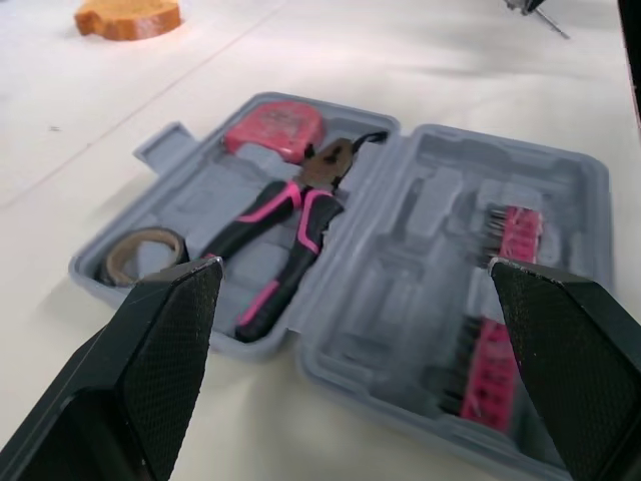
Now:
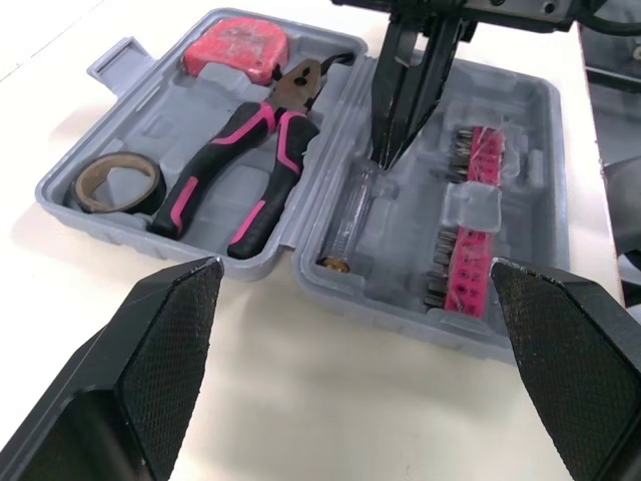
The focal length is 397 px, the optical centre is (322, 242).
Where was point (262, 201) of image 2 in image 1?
[275, 282]
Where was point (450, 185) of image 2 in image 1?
[478, 270]
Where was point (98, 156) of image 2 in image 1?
[132, 231]
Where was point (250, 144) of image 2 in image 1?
[276, 221]
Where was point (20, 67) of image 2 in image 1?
[88, 148]
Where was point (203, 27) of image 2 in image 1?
[246, 110]
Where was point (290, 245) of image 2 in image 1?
[297, 330]
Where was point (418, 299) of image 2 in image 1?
[433, 399]
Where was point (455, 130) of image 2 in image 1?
[488, 209]
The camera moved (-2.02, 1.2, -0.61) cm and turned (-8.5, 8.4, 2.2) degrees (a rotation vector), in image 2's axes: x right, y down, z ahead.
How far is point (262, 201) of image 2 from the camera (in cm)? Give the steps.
Match in image 1: (275, 282)
Lens distortion: small
With the camera's turn undone = (275, 282) rotated by (8.5, -8.4, -2.2) degrees = (215, 226)
Parallax in x = 215 − 262 = -47 px
Pixels from centre = 215 − 322 = -107 px
Depth = (focal length × move right − pixels from centre × move ahead) / parallax = (397 × (-2.02) − (-107) × (-0.61)) / (-47) = (-801.94 − 65.27) / (-47) = -867.21 / (-47) = 18.5 cm
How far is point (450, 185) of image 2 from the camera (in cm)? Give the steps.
Match in image 1: (478, 270)
Lens distortion: small
With the camera's turn undone = (478, 270) rotated by (8.5, -8.4, -2.2) degrees = (414, 206)
Parallax in x = 414 − 450 = -36 px
Pixels from centre = 414 − 322 = 92 px
Depth = (focal length × move right − pixels from centre × move ahead) / parallax = (397 × (-2.02) − 92 × (-0.61)) / (-36) = (-801.94 − (-56.12)) / (-36) = -745.82 / (-36) = 20.7 cm
